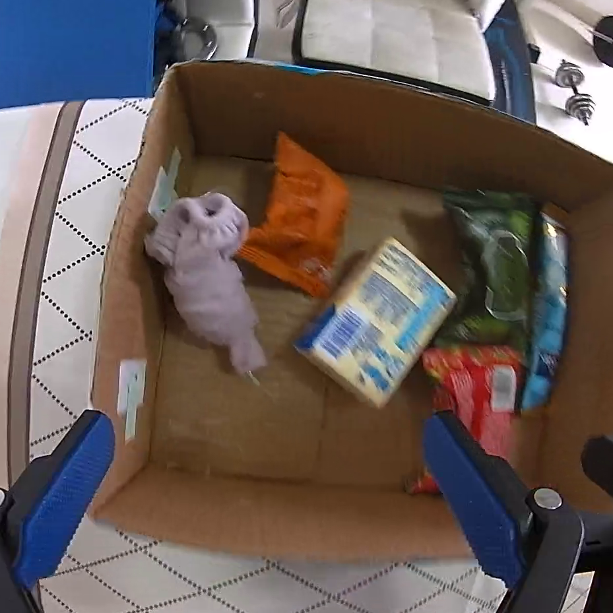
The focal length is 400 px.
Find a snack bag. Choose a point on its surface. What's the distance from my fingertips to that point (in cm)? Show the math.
Where the fingertips would meet: at (267, 401), depth ≈ 13.1 cm
Snack bag: at (294, 246), depth ≈ 24.8 cm
Ahead = object depth - fingertip depth = 24.8 - 13.1 = 11.7 cm
Right of the fingertips ≈ 1.6 cm
Down from the fingertips ≈ -6.6 cm
Straight-line distance = sqrt(ahead^2 + right^2 + down^2) = sqrt(11.7^2 + 1.6^2 + (-6.6)^2) = 13.5 cm
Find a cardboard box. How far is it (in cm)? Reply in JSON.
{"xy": [283, 466], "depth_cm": 27.3}
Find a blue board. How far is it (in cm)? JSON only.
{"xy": [70, 17], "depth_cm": 47.7}
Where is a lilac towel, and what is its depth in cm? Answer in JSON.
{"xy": [198, 237], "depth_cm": 20.4}
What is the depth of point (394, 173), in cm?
28.9
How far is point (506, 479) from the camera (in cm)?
7.3
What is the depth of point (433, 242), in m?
0.30
